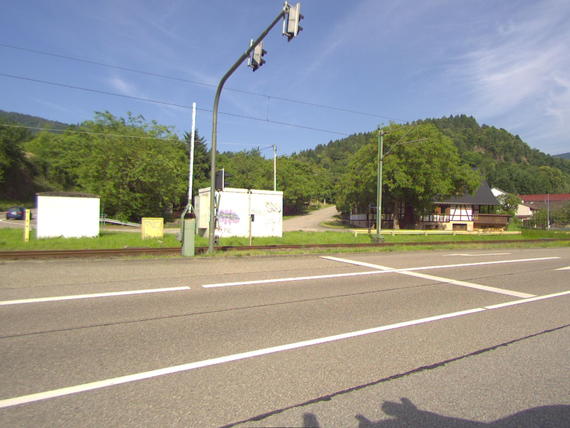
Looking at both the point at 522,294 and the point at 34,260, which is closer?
the point at 522,294

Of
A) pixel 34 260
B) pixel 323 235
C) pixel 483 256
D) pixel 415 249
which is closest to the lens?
pixel 34 260

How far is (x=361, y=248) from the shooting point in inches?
574

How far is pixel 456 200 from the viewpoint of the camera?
158 feet

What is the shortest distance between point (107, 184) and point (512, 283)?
3708cm

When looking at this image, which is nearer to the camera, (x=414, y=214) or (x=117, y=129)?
(x=117, y=129)

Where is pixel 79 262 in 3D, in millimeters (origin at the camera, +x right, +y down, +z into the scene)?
(-5527, 1250, 9424)

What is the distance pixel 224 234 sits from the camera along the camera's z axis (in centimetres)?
2130

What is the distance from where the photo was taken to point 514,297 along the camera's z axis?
6713 millimetres

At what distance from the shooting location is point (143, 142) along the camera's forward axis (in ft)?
131

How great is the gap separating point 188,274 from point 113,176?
32.4m

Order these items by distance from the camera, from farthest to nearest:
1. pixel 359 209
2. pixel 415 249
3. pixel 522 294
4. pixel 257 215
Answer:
pixel 359 209
pixel 257 215
pixel 415 249
pixel 522 294

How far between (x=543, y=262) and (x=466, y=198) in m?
39.6

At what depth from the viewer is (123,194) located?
122 ft

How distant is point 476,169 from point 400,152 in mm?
11371

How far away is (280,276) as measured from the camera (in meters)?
8.20

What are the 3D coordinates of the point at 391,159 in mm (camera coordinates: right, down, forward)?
(10824, -5285, 35747)

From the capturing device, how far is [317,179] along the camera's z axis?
78466mm

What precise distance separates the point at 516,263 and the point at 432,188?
27.5m

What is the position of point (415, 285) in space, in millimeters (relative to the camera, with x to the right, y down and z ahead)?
(2791, 1477, 7491)

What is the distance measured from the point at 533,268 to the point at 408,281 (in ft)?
18.2

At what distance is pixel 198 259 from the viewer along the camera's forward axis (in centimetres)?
1072

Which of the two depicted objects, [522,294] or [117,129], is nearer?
[522,294]
